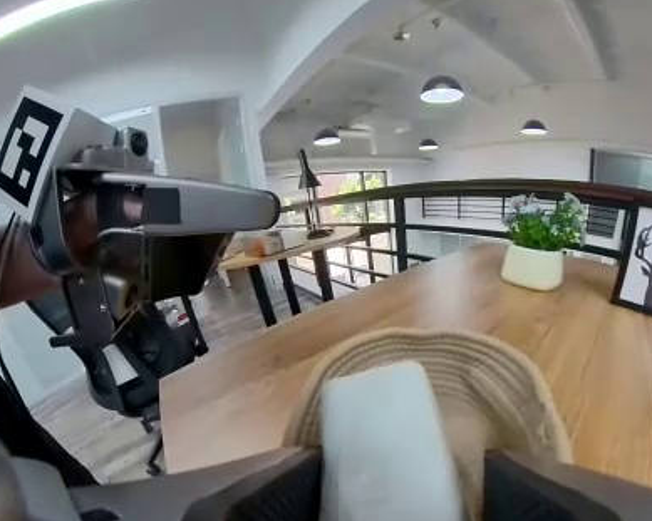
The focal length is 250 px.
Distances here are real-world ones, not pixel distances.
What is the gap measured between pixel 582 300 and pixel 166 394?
711 mm

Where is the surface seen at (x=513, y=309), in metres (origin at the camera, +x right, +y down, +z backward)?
(0.306, 0.068, -0.337)

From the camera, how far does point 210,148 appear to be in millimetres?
4328

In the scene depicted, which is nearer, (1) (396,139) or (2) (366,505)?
(2) (366,505)

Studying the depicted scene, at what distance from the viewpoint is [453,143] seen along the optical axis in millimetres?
6429

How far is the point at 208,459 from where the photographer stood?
19.6 centimetres

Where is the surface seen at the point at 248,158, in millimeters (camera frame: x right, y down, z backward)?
(-911, -1193, -3046)

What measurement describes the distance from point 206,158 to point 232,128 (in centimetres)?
125.2

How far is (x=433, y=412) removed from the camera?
7.7 centimetres

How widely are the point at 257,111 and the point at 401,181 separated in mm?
5630

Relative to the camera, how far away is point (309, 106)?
5.692 m

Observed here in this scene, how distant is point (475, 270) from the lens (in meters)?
0.540

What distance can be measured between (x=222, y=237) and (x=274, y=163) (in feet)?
20.026

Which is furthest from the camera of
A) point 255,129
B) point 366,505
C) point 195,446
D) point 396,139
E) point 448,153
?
point 448,153

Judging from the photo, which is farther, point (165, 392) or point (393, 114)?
point (393, 114)

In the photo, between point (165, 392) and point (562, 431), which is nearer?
point (562, 431)

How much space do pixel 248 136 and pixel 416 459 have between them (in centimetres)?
345.1

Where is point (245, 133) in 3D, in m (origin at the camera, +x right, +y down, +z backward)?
(-0.961, -1.482, -2.995)

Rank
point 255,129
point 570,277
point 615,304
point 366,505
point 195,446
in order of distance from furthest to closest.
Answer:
point 255,129
point 570,277
point 615,304
point 195,446
point 366,505

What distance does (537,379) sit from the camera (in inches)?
3.86

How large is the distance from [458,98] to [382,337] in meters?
3.552

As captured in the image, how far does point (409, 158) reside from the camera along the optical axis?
643.2cm

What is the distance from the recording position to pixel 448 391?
18.0 centimetres
